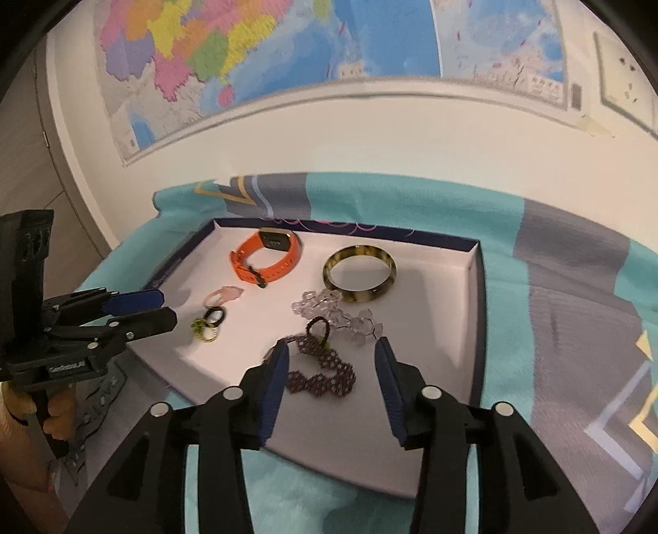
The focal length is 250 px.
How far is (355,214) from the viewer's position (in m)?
0.290

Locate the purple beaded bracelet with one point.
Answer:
(324,379)

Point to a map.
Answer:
(287, 54)

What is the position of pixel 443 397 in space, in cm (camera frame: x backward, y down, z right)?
(-7.1, 3.7, 3.7)

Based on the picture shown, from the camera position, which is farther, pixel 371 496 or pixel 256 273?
pixel 256 273

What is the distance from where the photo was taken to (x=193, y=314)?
8.40 inches

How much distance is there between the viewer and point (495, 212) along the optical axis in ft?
0.688

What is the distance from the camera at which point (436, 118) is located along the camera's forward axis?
7.62 inches

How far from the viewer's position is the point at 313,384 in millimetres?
150

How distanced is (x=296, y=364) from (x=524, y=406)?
0.157 m

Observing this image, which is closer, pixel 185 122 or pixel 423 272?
pixel 423 272

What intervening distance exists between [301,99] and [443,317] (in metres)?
0.273

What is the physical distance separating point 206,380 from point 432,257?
0.210m

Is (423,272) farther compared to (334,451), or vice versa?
(423,272)

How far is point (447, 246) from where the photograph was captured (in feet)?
0.635

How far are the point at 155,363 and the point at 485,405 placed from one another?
0.261 metres

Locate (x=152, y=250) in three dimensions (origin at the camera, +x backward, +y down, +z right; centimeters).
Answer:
(-33.1, -5.4, -28.8)

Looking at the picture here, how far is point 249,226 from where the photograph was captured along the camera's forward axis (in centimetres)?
27.3

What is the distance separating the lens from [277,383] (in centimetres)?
9.1
